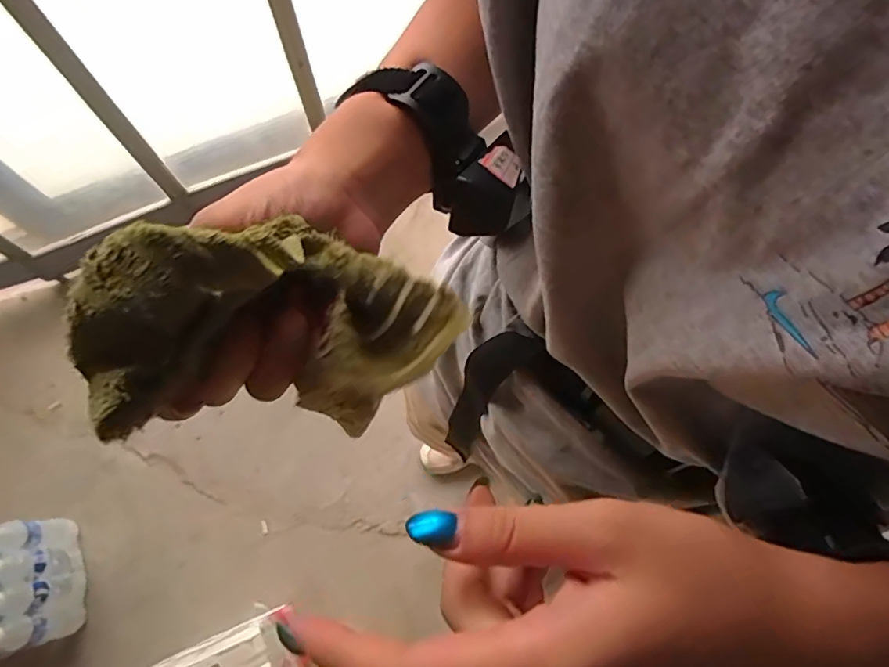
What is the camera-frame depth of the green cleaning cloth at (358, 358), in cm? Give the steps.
Edges: (68, 334), (470, 321)
Physical size across the line of sight: about 14.0 cm
Apparent size = sqrt((470 - 68)^2 + (334 - 321)^2) = 402 px
Focal length: about 520 px
Distance from the camera = focal length * physical size / apparent size = 520 * 14.0 / 402 = 18.1 cm
